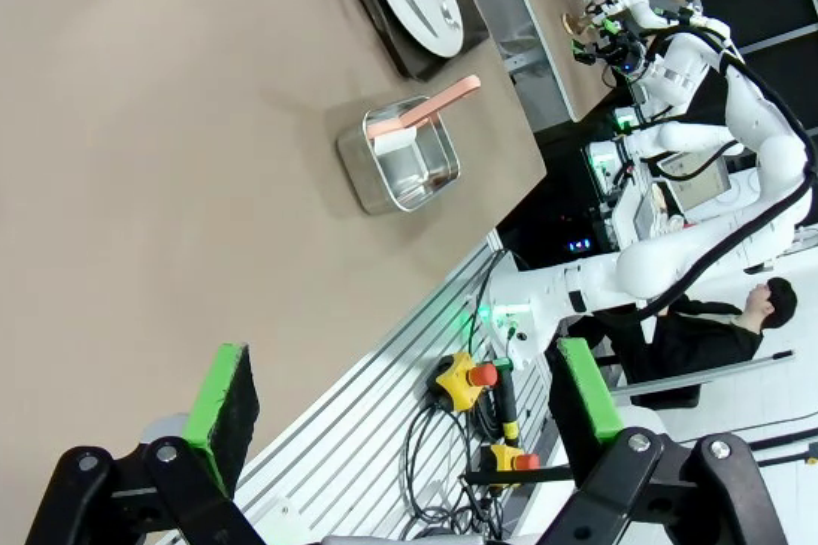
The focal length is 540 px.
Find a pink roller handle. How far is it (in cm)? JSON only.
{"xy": [464, 85], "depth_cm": 59.7}
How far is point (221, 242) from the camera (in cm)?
47.8
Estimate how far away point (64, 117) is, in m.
0.379
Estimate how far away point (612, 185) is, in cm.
213.2
